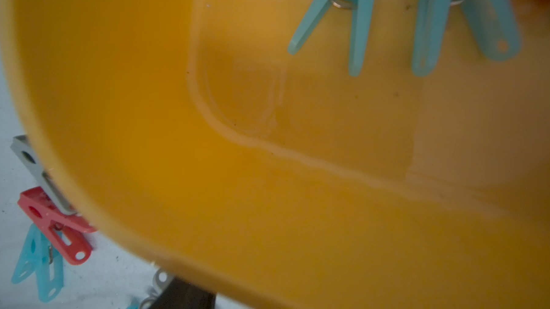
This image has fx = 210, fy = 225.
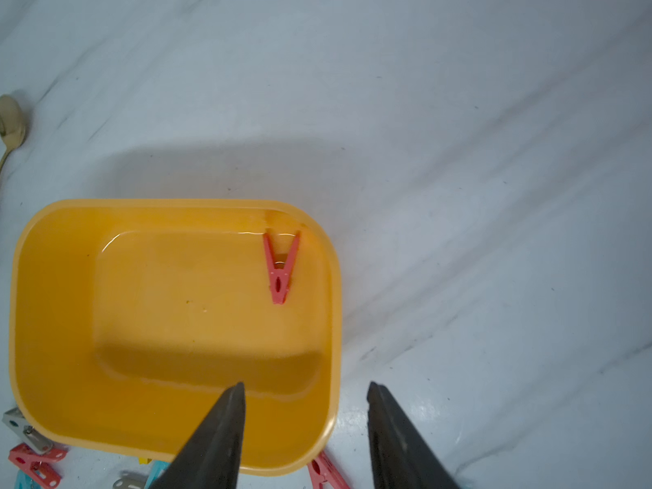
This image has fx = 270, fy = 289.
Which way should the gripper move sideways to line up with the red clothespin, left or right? left
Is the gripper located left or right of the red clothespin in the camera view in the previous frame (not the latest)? right
